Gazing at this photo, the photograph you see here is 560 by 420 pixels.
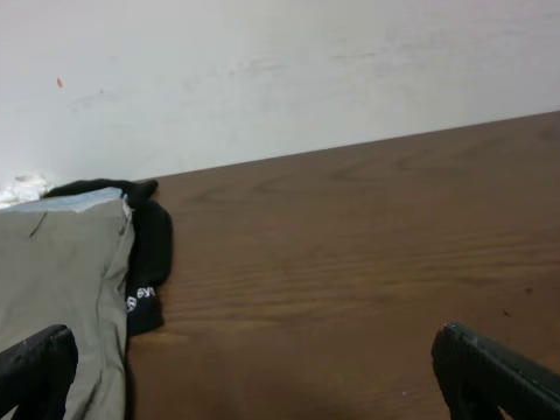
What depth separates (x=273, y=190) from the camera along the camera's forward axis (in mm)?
525

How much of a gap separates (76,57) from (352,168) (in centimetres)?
41.8

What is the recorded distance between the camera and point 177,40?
20.34 inches

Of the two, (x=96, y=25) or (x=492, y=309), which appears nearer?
(x=492, y=309)

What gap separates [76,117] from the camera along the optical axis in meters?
0.54

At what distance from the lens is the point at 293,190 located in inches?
20.49

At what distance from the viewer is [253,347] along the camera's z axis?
0.30 meters

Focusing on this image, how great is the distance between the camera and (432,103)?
25.30 inches

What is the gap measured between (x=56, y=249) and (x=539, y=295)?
46.4 centimetres

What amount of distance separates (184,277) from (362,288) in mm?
175

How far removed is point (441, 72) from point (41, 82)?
603 millimetres

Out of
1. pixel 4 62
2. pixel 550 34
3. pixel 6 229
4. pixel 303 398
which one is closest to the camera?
pixel 303 398

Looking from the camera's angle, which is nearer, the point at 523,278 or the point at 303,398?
the point at 303,398

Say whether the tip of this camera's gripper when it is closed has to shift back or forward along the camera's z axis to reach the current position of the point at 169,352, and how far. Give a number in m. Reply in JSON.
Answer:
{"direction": "forward", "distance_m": 0.206}

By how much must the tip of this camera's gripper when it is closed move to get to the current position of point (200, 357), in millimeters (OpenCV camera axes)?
(-56, 83, 200)

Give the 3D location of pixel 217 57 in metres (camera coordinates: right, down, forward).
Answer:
(-0.090, -0.218, 0.538)

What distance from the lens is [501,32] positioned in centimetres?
60.7

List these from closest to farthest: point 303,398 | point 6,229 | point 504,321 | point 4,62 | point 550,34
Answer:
point 303,398, point 504,321, point 6,229, point 4,62, point 550,34

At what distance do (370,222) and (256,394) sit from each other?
9.49 inches

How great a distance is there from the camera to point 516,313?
1.017 feet

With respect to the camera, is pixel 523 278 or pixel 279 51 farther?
pixel 279 51

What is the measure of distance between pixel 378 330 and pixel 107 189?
39.1cm

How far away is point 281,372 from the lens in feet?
0.91

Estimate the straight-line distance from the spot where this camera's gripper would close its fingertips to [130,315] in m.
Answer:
0.27

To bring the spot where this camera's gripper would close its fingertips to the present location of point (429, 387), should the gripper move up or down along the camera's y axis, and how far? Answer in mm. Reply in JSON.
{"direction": "down", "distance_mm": 86}

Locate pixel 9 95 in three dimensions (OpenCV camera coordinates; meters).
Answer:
(-0.380, -0.162, 0.505)

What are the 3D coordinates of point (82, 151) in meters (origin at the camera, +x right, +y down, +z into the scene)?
(-0.305, -0.091, 0.563)
